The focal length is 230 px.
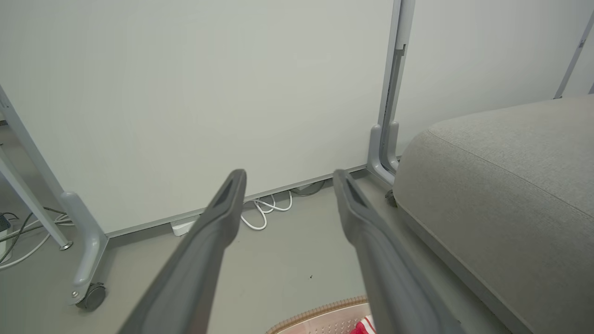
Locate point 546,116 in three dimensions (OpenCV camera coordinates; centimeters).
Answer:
(58.9, -10.2, 50.5)

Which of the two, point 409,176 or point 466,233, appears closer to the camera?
point 466,233

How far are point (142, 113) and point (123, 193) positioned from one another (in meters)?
0.248

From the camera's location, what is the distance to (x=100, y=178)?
1.934 feet

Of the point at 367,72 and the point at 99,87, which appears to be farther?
the point at 367,72

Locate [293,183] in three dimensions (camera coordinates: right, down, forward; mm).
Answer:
(-11, 83, 824)

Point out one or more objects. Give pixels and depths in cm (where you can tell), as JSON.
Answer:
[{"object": "grey fabric seat", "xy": [500, 208], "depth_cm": 38.6}, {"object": "looped white cable", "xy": [263, 210]}, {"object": "small white box", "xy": [182, 227]}, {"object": "black castor", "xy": [93, 297], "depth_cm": 54.3}, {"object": "basket", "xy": [319, 311], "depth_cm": 38.2}, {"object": "white partition panel", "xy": [209, 93], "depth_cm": 58.6}]

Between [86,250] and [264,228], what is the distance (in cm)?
50.3

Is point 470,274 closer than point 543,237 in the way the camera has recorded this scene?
No

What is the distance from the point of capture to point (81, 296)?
1.705ft

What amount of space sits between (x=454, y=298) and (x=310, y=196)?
51.7 centimetres

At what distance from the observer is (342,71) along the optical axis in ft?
2.247

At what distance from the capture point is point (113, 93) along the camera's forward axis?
512mm

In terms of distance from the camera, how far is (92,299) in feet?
1.777

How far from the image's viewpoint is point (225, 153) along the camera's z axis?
67.9 cm

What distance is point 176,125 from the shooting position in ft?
1.949

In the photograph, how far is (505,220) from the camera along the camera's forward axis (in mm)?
380

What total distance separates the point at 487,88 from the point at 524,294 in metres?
0.889
